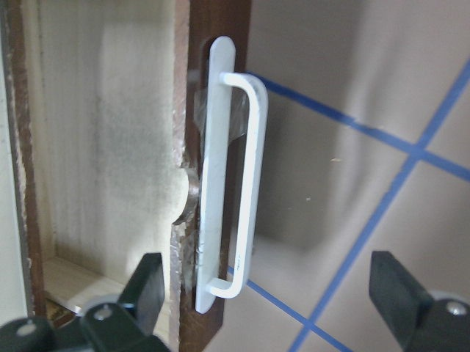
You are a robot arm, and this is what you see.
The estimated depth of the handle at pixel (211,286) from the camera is 26 centimetres.
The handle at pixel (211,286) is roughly 4 centimetres across.
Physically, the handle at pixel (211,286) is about 16 centimetres in length.
